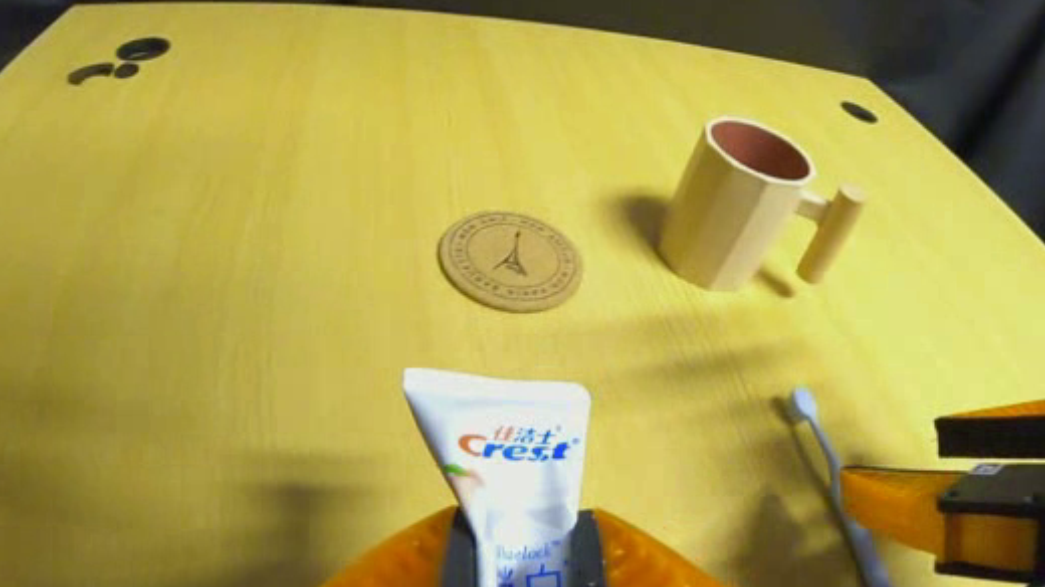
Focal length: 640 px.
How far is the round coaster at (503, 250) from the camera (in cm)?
41.6
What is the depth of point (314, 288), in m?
0.348
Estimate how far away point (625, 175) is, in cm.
51.7
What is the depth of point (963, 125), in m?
0.936
